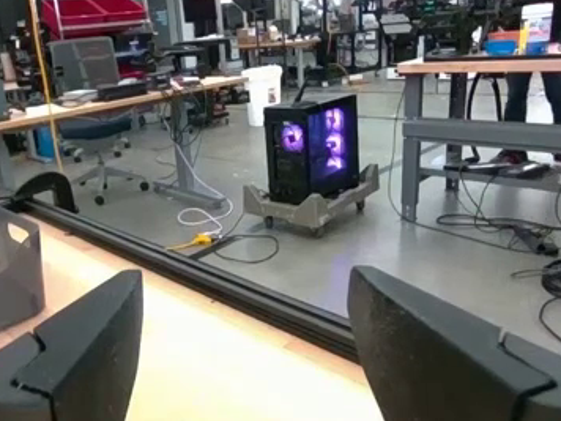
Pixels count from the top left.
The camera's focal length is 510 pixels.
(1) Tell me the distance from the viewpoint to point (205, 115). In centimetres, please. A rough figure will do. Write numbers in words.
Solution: Four hundred twenty-four centimetres
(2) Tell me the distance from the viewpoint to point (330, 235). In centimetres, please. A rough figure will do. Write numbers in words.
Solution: Two hundred forty-seven centimetres
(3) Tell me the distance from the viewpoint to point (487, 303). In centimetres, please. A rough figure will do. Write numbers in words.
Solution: One hundred eighty-nine centimetres
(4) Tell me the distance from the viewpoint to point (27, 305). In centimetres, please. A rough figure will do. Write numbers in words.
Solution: Forty-seven centimetres
